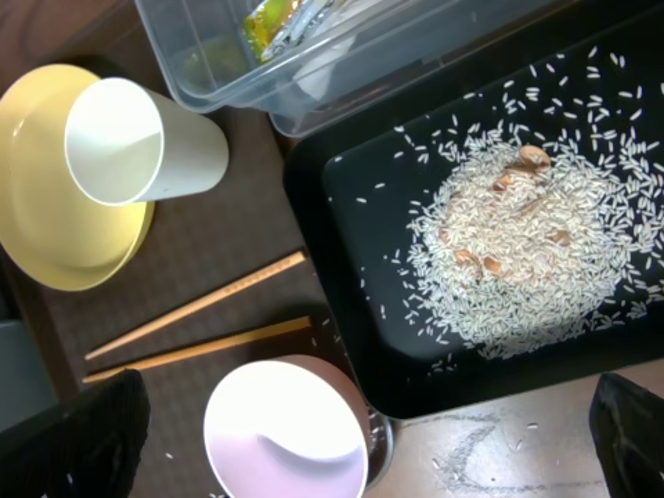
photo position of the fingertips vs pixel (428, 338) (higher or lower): lower
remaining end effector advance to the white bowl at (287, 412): 7.2 in
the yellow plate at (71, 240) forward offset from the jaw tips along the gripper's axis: 11.2 in
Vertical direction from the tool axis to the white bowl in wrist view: down
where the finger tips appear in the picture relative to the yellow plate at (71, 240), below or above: below
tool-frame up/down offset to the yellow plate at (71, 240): down: 3.4 in
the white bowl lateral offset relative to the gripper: left: 2.3 in
